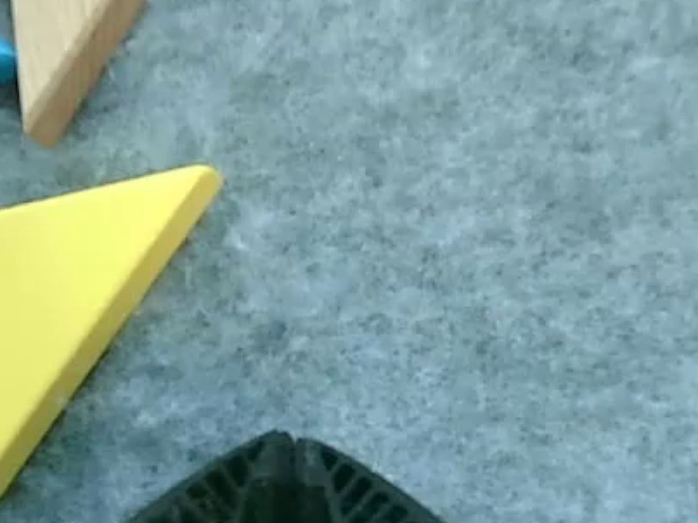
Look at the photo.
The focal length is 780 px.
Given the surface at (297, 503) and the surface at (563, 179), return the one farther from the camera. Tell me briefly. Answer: the surface at (563, 179)
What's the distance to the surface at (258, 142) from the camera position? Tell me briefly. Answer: Around 145 millimeters.
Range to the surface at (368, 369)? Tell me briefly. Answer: About 135 millimeters.
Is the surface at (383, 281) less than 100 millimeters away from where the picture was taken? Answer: nope
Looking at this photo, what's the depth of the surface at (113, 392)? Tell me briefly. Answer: 138 millimeters.
